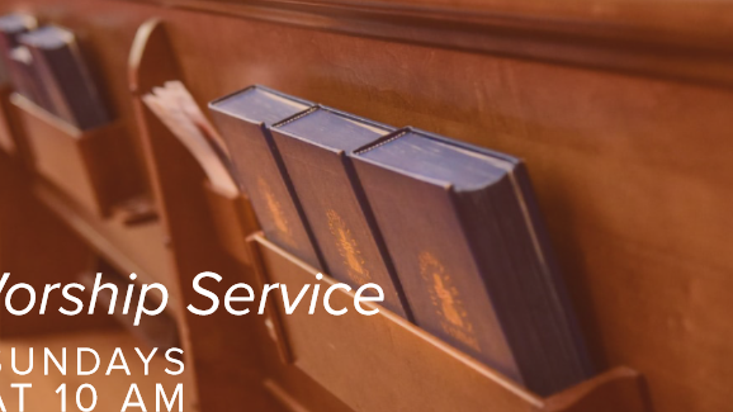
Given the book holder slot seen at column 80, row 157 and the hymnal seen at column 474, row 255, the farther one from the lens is the book holder slot.
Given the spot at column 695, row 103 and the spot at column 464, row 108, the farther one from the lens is the spot at column 464, row 108.
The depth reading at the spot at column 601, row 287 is 95 cm.
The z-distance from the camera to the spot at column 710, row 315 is 87 cm.
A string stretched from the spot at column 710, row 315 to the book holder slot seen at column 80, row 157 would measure 121 cm.
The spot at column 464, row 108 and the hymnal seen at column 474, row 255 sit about 15 cm from each other.
